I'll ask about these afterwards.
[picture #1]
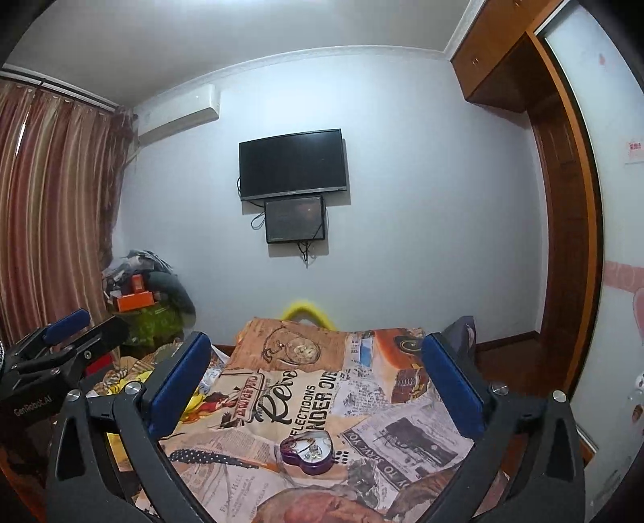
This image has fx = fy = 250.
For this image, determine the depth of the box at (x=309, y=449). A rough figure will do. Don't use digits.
Thirty-six centimetres
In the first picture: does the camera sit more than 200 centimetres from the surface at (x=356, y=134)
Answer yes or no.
No
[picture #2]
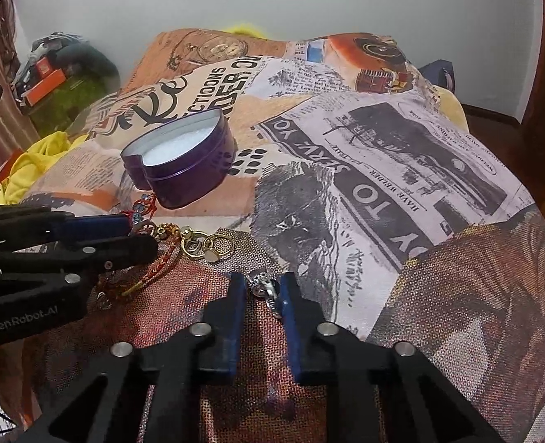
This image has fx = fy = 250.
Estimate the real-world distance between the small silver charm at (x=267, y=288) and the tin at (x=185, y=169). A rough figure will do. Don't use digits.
Nine centimetres
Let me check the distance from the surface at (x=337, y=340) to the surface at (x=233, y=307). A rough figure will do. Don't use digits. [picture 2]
Four centimetres
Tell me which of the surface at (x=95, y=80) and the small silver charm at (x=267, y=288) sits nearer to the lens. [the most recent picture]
The small silver charm at (x=267, y=288)
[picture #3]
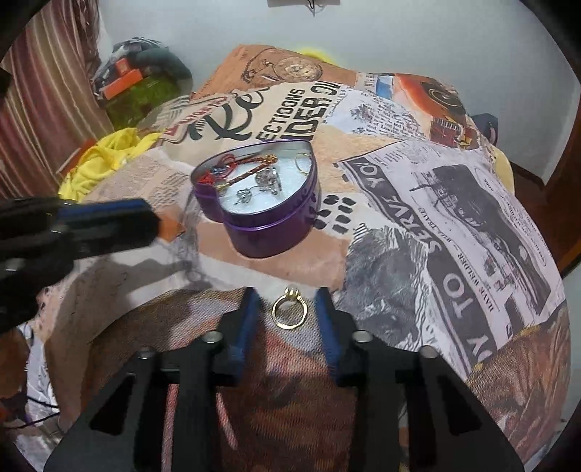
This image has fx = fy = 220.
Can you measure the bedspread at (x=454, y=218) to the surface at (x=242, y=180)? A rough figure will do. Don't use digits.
Seventeen centimetres
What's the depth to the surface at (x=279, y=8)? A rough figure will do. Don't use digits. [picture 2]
Ninety-nine centimetres
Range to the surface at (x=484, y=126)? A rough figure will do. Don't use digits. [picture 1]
One hundred thirty-nine centimetres
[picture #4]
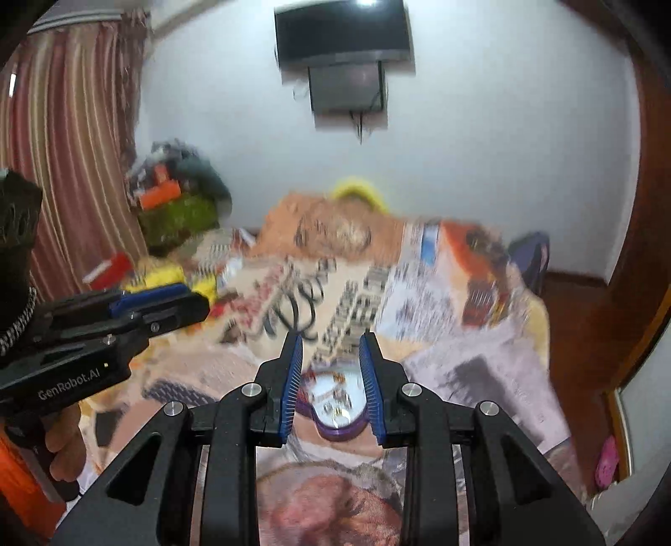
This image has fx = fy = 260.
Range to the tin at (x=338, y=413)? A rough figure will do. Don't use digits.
Twenty-five centimetres
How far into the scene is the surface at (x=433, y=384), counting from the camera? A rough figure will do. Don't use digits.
Thirty centimetres
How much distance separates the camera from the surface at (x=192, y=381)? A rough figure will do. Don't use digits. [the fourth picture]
Twenty-nine centimetres
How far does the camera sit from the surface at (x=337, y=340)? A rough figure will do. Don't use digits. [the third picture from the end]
Seven centimetres
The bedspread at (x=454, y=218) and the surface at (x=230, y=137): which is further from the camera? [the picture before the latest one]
The surface at (x=230, y=137)
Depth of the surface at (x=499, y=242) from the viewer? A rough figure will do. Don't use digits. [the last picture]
Sixty-seven centimetres
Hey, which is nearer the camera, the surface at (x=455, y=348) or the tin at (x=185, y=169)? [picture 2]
The surface at (x=455, y=348)
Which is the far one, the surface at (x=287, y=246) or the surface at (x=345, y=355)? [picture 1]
The surface at (x=287, y=246)
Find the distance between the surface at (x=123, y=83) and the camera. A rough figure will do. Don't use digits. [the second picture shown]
One hundred thirty-six centimetres
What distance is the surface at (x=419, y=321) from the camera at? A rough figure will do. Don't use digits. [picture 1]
One hundred sixty-four centimetres
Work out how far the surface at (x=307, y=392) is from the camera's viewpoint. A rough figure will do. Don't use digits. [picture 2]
Nine centimetres
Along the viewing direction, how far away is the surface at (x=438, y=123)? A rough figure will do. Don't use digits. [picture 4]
One hundred eleven centimetres
